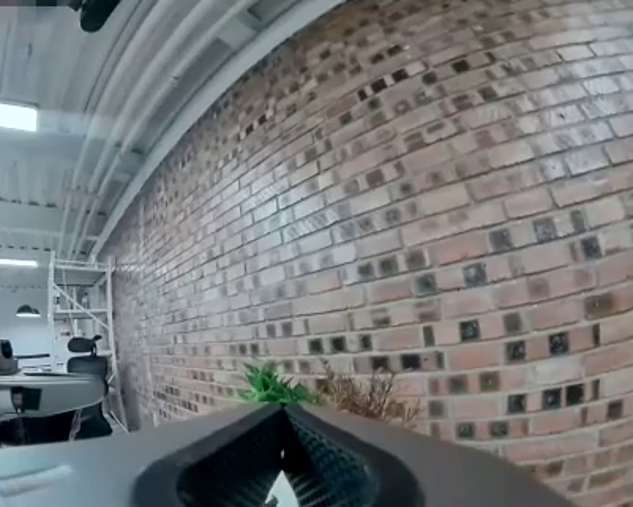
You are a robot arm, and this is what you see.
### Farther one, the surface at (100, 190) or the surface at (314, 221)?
surface at (100, 190)

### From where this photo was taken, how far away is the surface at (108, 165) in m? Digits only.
1.54

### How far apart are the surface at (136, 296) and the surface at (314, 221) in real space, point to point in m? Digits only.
1.58

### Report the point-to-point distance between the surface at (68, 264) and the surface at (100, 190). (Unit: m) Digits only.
0.77

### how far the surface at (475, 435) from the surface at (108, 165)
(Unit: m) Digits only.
2.65

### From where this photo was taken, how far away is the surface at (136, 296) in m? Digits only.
1.48

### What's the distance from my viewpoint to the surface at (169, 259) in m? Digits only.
1.22

